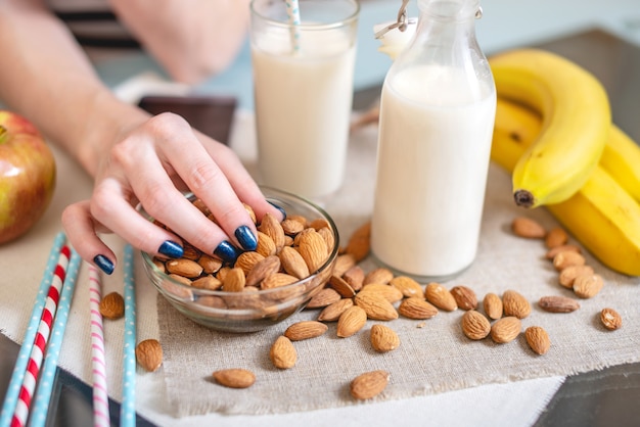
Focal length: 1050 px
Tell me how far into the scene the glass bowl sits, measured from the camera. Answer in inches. Roughly 22.4 inches from the viewpoint.
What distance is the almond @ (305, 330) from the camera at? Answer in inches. Roughly 23.7 inches.
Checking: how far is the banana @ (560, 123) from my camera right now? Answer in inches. Its depth is about 27.7 inches.
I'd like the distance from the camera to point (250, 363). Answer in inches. Roughly 23.1 inches.
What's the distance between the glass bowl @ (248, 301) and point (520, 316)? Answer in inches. ~6.6 inches
